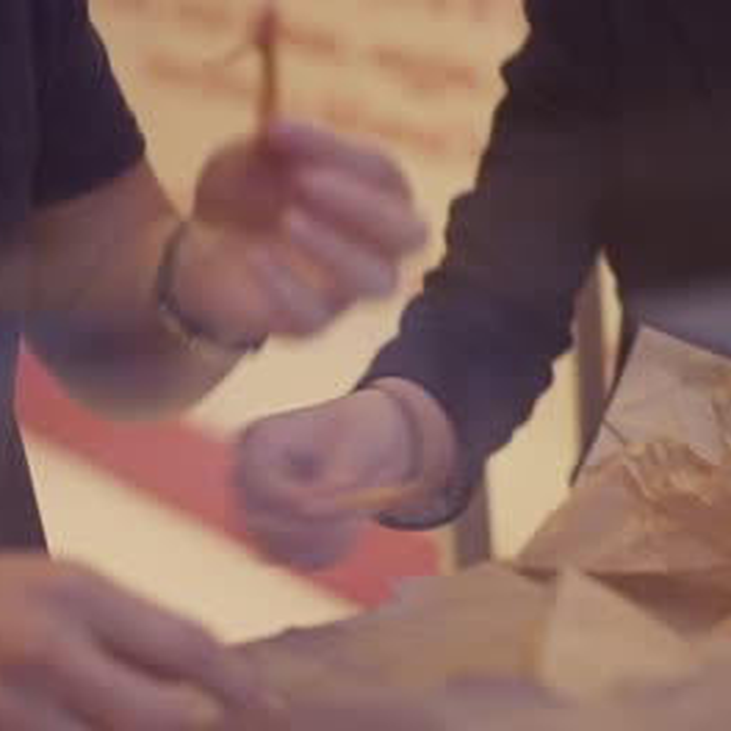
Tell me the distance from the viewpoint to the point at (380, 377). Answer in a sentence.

The image puts the point at (380, 377) at a depth of 1.50 m.

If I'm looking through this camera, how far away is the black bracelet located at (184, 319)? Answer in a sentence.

Along the camera's viewing axis, the black bracelet located at (184, 319) is 1.47 m out.

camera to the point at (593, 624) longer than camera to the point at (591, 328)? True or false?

false

